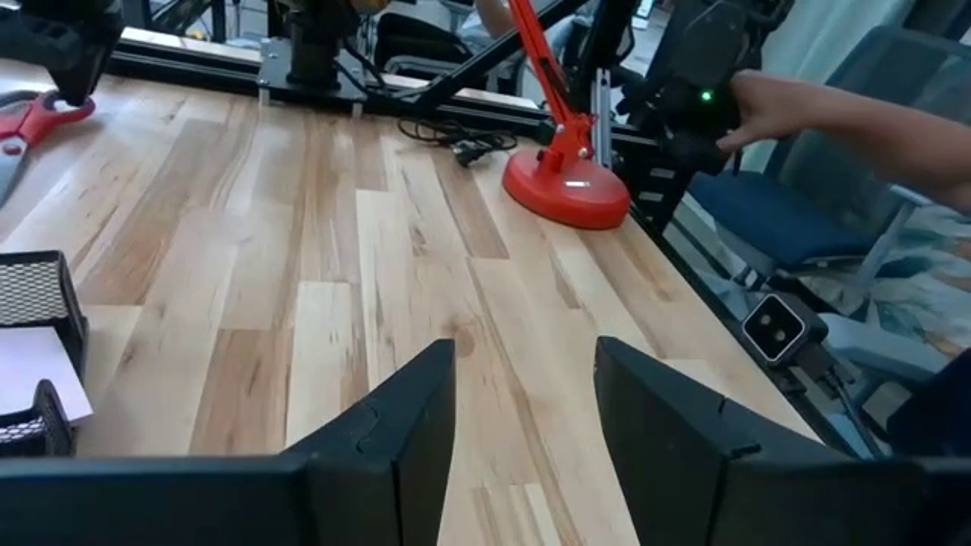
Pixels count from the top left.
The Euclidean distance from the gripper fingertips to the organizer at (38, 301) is 27.7 centimeters.
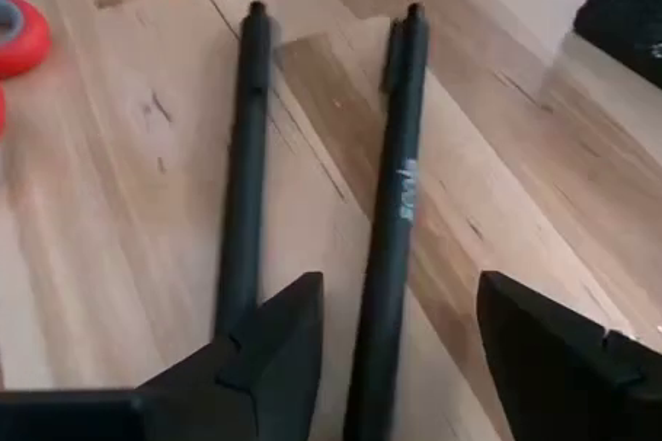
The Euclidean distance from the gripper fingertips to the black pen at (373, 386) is 2.3 centimeters.
